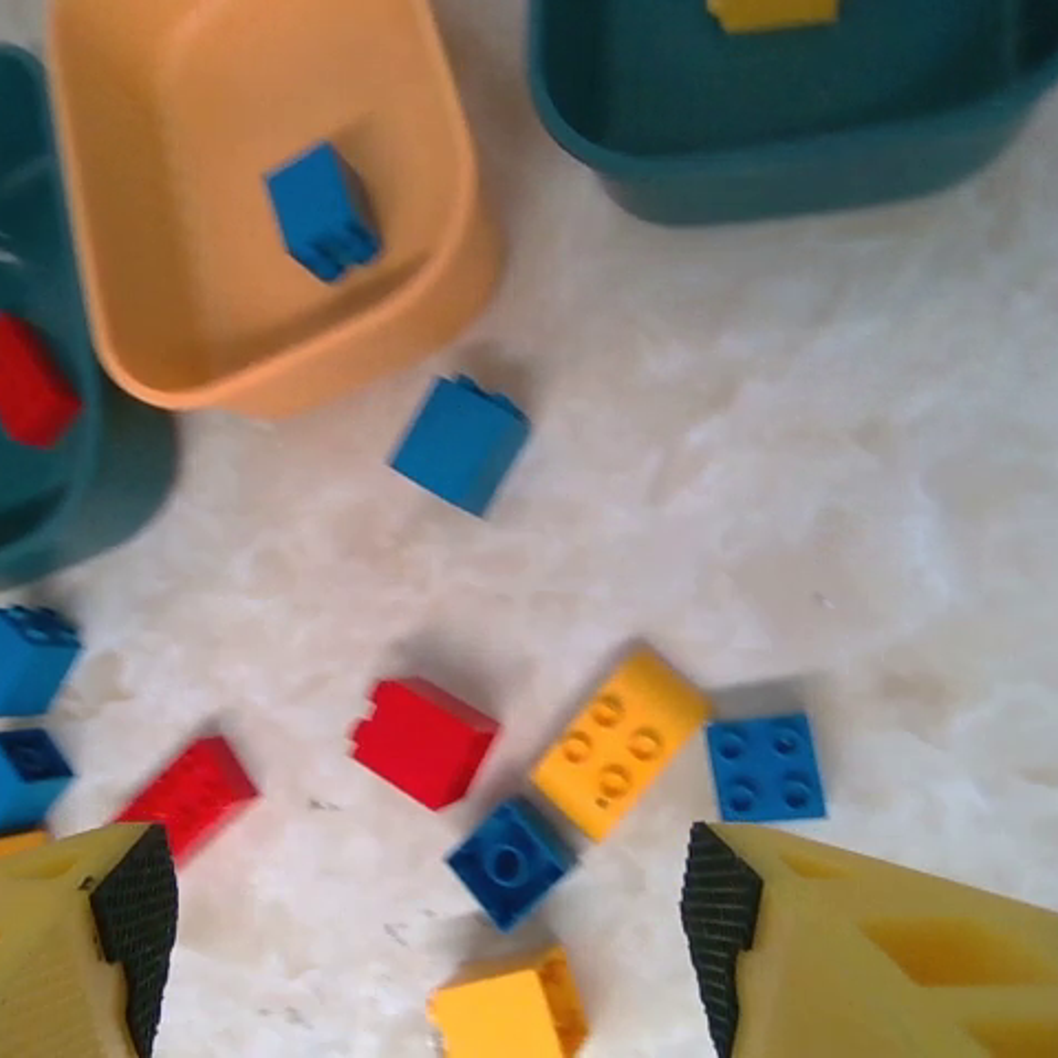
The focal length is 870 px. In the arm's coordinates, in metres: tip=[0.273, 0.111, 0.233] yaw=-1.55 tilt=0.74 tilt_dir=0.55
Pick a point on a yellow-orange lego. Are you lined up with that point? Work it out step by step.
Yellow-orange lego: pixel (649, 710)
Where the gripper would land if it went straight down: (699, 745)
Offset right in the picture ≈ -0.014 m
Offset up in the picture ≈ 0.012 m
Picture right, in the arm's axes = (cos(yaw), sin(yaw)) = (cos(-1.55), sin(-1.55)) = (0.021, -1.000)
Picture up, in the arm's axes = (-sin(yaw), cos(yaw)) = (1.000, 0.021)
Move = offset right · picture right + offset up · picture up = -0.014 · (0.021, -1.000) + 0.012 · (1.000, 0.021) = (0.012, 0.014) m
Goal = tip + move = (0.273, 0.111) + (0.012, 0.014) = (0.285, 0.125) m
Length of the move = √(0.012² + 0.014²) = 0.018 m
Lined up (within 0.02 m)? 0.018 < 0.02, so yes
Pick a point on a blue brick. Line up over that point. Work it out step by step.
Blue brick: pixel (516, 858)
Where the gripper would land if it went straight down: (699, 745)
Offset right in the picture ≈ -0.060 m
Offset up in the picture ≈ -0.038 m
Picture right, in the arm's axes = (cos(yaw), sin(yaw)) = (cos(-1.55), sin(-1.55)) = (0.021, -1.000)
Picture up, in the arm's axes = (-sin(yaw), cos(yaw)) = (1.000, 0.021)
Move = offset right · picture right + offset up · picture up = -0.060 · (0.021, -1.000) + (-0.038) · (1.000, 0.021) = (-0.039, 0.059) m
Goal = tip + move = (0.273, 0.111) + (-0.039, 0.059) = (0.234, 0.170) m
Length of the move = √((-0.039)² + 0.059²) = 0.071 m
Lined up before moving (within 0.02 m)? 0.071 ≥ 0.02, so no
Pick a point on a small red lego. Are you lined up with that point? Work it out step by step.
Small red lego: pixel (36, 406)
Where the gripper would land if it went straight down: (699, 745)
Offset right in the picture ≈ -0.290 m
Offset up in the picture ≈ 0.150 m
Picture right, in the arm's axes = (cos(yaw), sin(yaw)) = (cos(-1.55), sin(-1.55)) = (0.021, -1.000)
Picture up, in the arm's axes = (-sin(yaw), cos(yaw)) = (1.000, 0.021)
Move = offset right · picture right + offset up · picture up = -0.290 · (0.021, -1.000) + 0.150 · (1.000, 0.021) = (0.144, 0.293) m
Goal = tip + move = (0.273, 0.111) + (0.144, 0.293) = (0.417, 0.404) m
Length of the move = √(0.144² + 0.293²) = 0.326 m
Lined up (within 0.02 m)? 0.326 ≥ 0.02, so no
